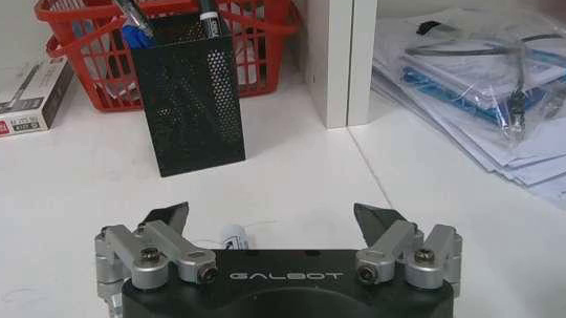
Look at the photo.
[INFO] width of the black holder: 6.9 cm
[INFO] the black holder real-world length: 12.8 cm
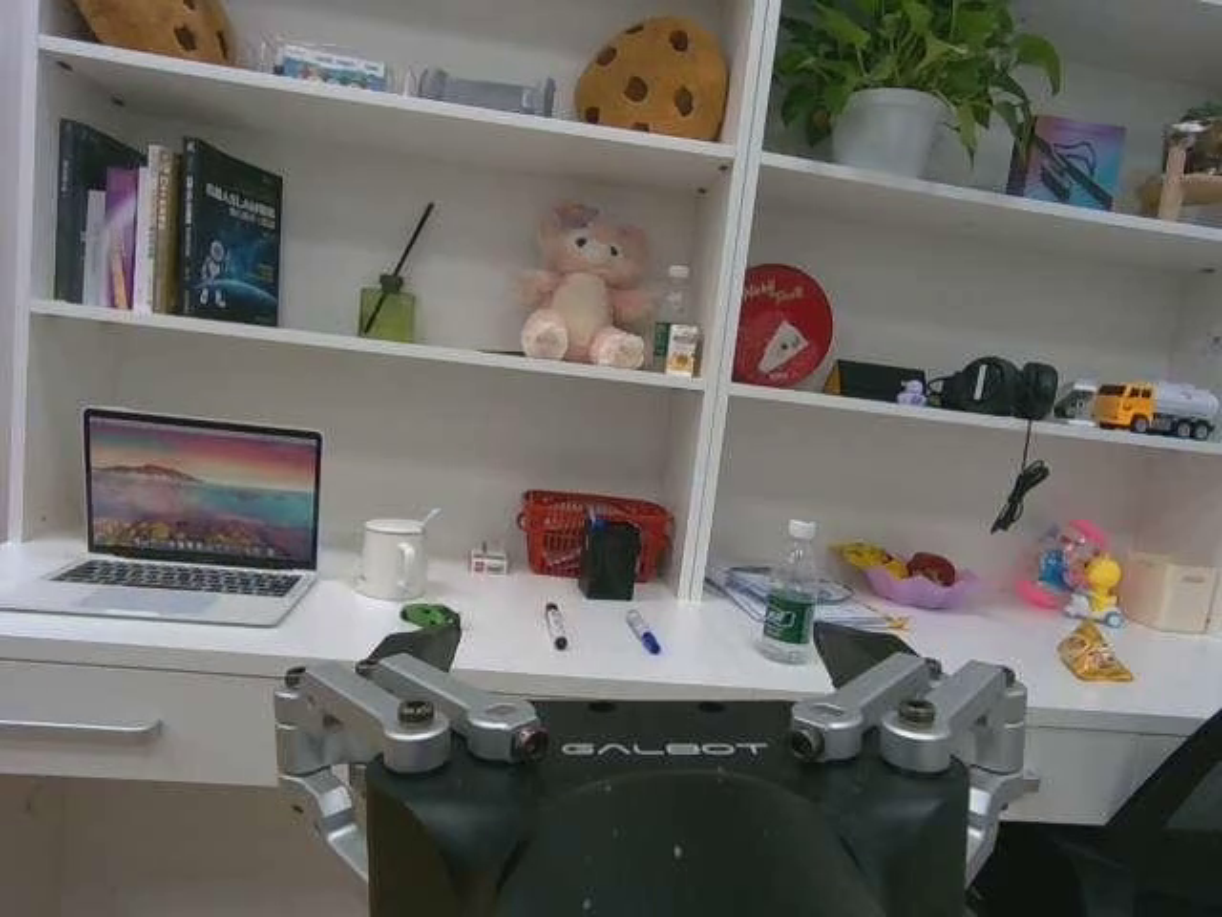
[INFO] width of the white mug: 8.2 cm
